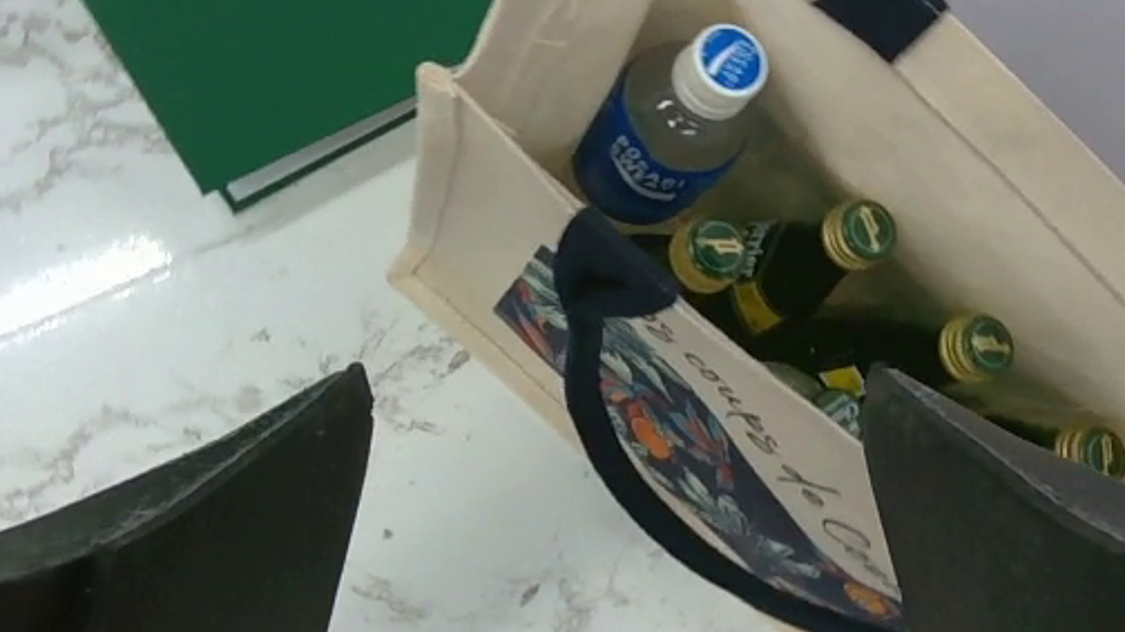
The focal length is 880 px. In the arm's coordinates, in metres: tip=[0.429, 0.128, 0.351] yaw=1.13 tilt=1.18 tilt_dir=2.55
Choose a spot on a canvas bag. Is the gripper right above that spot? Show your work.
Canvas bag: at (889, 106)
Spot straight below the gripper: (405, 493)
Offset right in the picture ~ 0.145 m
Offset up in the picture ~ 0.133 m
Picture right, in the arm's axes = (cos(yaw), sin(yaw)) = (cos(1.13), sin(1.13)) = (0.427, 0.904)
Picture up, in the arm's axes = (-sin(yaw), cos(yaw)) = (-0.904, 0.427)
Move = offset right * picture right + offset up * picture up = 0.145 * (0.427, 0.904) + 0.133 * (-0.904, 0.427) = (-0.058, 0.188) m
Goal = tip + move = (0.429, 0.128) + (-0.058, 0.188) = (0.371, 0.316) m
Length of the move = sqrt((-0.058)**2 + 0.188**2) = 0.197 m
Lined up (within 0.02 m)? 0.197 >= 0.02, so no
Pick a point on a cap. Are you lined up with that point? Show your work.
Cap: at (722, 68)
Spot straight below the gripper: (405, 493)
Offset right in the picture ~ 0.082 m
Offset up in the picture ~ 0.143 m
Picture right, in the arm's axes = (cos(yaw), sin(yaw)) = (cos(1.13), sin(1.13)) = (0.427, 0.904)
Picture up, in the arm's axes = (-sin(yaw), cos(yaw)) = (-0.904, 0.427)
Move = offset right * picture right + offset up * picture up = 0.082 * (0.427, 0.904) + 0.143 * (-0.904, 0.427) = (-0.094, 0.135) m
Goal = tip + move = (0.429, 0.128) + (-0.094, 0.135) = (0.335, 0.263) m
Length of the move = sqrt((-0.094)**2 + 0.135**2) = 0.165 m
Lined up (within 0.02 m)? 0.165 >= 0.02, so no
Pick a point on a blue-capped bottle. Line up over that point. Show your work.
Blue-capped bottle: at (670, 123)
Spot straight below the gripper: (405, 493)
Offset right in the picture ~ 0.076 m
Offset up in the picture ~ 0.136 m
Picture right, in the arm's axes = (cos(yaw), sin(yaw)) = (cos(1.13), sin(1.13)) = (0.427, 0.904)
Picture up, in the arm's axes = (-sin(yaw), cos(yaw)) = (-0.904, 0.427)
Move = offset right * picture right + offset up * picture up = 0.076 * (0.427, 0.904) + 0.136 * (-0.904, 0.427) = (-0.090, 0.127) m
Goal = tip + move = (0.429, 0.128) + (-0.090, 0.127) = (0.339, 0.255) m
Length of the move = sqrt((-0.090)**2 + 0.127**2) = 0.156 m
Lined up before moving (within 0.02 m)? 0.156 >= 0.02, so no
